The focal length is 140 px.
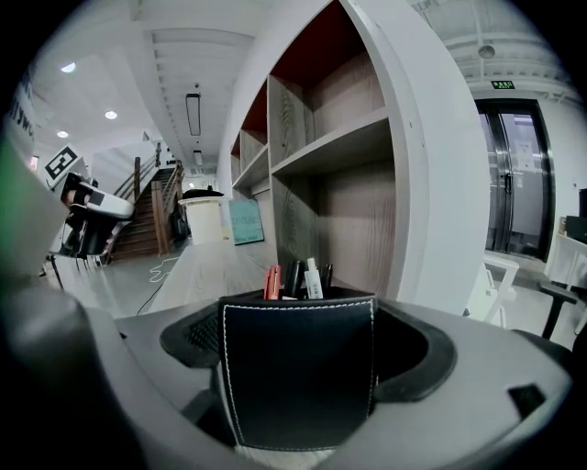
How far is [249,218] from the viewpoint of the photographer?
2.469 feet

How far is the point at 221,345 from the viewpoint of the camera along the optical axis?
73 millimetres

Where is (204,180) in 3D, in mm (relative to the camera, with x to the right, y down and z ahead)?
(-2961, -1709, 3847)

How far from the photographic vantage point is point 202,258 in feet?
1.742

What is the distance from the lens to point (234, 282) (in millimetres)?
347

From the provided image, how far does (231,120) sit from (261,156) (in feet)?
5.761

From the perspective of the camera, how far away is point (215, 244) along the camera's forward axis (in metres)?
0.743

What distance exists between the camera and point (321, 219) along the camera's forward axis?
0.357m

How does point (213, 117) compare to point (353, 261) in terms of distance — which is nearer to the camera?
point (353, 261)

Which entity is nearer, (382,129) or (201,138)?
(382,129)

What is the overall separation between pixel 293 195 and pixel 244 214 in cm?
51.3

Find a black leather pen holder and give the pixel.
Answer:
(298, 373)

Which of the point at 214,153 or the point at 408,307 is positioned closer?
the point at 408,307

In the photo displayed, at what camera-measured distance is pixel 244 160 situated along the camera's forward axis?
0.506 meters

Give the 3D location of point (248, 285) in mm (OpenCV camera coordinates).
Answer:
(-124, 133, 332)

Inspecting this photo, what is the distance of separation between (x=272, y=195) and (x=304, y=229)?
116 millimetres

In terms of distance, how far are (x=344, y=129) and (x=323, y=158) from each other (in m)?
0.079

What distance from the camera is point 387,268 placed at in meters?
0.222
